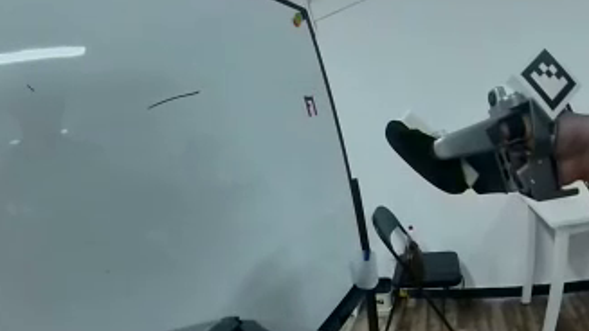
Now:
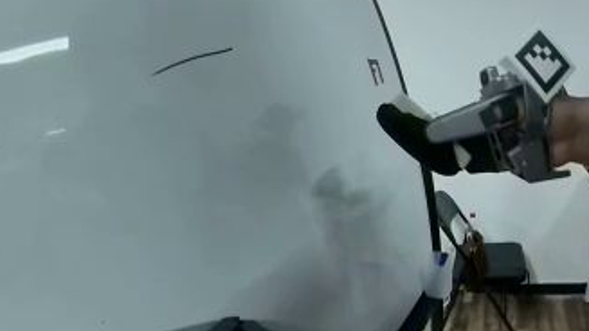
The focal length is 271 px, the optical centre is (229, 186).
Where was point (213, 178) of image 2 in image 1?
[182, 179]
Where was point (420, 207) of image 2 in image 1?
[351, 221]
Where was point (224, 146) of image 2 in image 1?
[190, 158]
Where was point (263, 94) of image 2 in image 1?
[219, 123]
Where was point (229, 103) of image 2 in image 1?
[195, 129]
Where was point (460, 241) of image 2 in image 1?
[400, 252]
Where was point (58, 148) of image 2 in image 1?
[85, 152]
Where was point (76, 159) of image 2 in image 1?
[96, 160]
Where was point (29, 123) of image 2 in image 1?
[67, 134]
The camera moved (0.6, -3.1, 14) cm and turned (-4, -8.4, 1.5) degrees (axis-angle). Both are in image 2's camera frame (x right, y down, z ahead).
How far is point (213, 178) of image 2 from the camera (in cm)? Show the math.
Same point in image 1: (182, 179)
Lens distortion: small
Corrected for the turn = (182, 179) rotated by (4, 8.4, -1.5) degrees = (222, 161)
Shift in y = 161 - 178 = -17 px
Pixels from centre = 161 - 186 = -25 px
Depth = (focal length * move down - pixels from centre * move ahead) / shift = (271 * (-3.1) - (-25) * 14) / (-17) = (-840.1 - (-350)) / (-17) = -490.1 / (-17) = 28.8 cm
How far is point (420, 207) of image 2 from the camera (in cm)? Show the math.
Same point in image 1: (351, 221)
Lens distortion: too large to triangulate
Depth by eye ~ 60.0 cm
